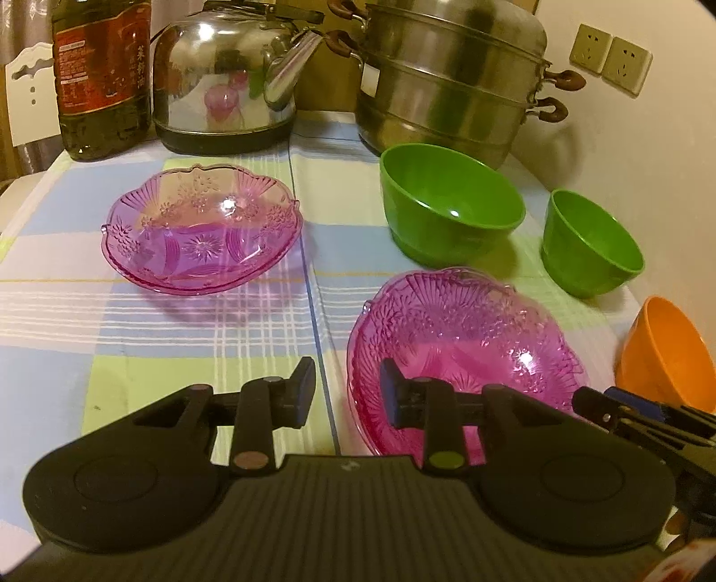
[request] How much distance separates the camera from the oil bottle at 101,80 in centimetres?
[reply] 29.1 cm
[request] How much distance separates the camera from the stacked pink dishes at 465,340 in centimetres?
[reply] 25.7 cm
[request] How much distance separates the camera from the spot at 424,43 in centimetres?
[reply] 32.6 cm
